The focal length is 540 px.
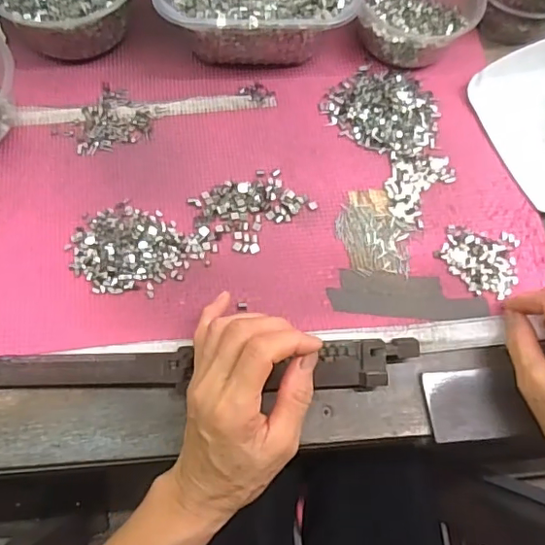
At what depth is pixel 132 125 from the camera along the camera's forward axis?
465 mm

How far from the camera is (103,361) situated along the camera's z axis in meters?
0.376

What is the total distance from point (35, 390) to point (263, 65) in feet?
1.110

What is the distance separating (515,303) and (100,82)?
15.59 inches

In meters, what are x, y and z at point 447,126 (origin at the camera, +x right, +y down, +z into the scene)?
(0.156, -0.130, 0.486)

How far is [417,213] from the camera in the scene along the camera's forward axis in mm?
451

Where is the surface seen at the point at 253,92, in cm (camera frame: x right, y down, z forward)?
(-1.8, -16.4, 48.8)

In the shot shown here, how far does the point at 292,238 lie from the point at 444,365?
0.500 feet

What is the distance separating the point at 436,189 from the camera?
18.23 inches

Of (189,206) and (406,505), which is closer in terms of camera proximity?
(189,206)

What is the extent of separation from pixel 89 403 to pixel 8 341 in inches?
2.98

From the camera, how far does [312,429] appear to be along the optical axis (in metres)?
0.396

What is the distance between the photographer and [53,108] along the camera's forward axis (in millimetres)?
468

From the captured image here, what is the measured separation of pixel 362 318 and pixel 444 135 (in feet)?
0.615

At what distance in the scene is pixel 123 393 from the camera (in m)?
0.396

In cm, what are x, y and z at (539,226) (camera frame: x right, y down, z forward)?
(22.0, -3.8, 45.5)

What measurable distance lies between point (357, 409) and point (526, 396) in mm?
113

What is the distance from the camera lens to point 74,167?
1.478ft

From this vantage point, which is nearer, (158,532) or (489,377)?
(158,532)

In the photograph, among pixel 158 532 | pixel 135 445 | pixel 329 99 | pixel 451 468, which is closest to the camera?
pixel 158 532

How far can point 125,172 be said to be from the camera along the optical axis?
0.454m

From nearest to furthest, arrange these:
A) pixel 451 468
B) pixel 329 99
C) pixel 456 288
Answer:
pixel 456 288, pixel 329 99, pixel 451 468

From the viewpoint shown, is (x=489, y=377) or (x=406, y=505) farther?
(x=406, y=505)
